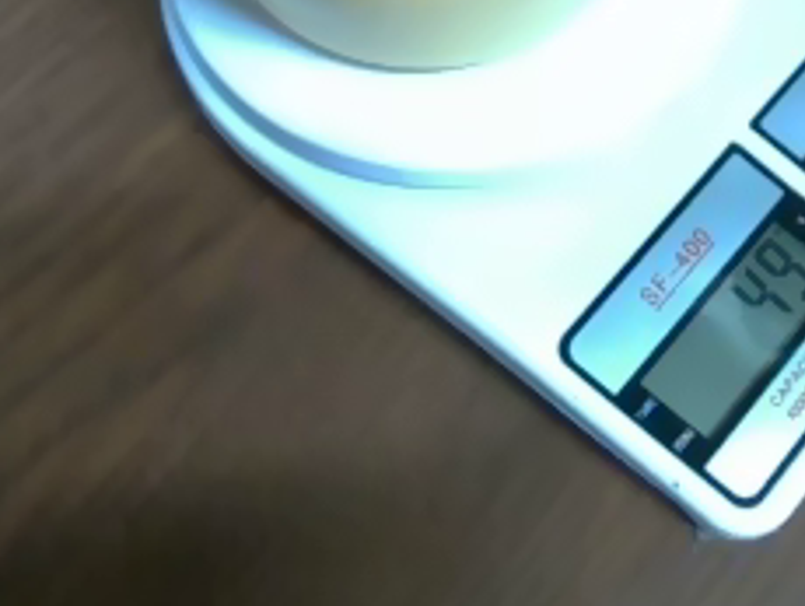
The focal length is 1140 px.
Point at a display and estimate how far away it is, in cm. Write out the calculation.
Location: (775, 285)
Edges: (707, 302), (775, 357)
Size in the image = √((775 - 707)² + (357 - 302)²) = 87 px
True size ≈ 1.9 cm
Distance = focal length · true size / size in the image = 1140 · 1.9 / 87 = 24.9 cm
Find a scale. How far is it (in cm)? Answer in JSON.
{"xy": [698, 197], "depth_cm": 26.0}
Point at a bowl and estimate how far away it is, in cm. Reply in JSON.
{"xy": [456, 15], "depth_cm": 21.9}
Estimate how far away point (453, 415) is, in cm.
26.4
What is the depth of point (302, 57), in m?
0.252
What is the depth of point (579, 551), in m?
0.253
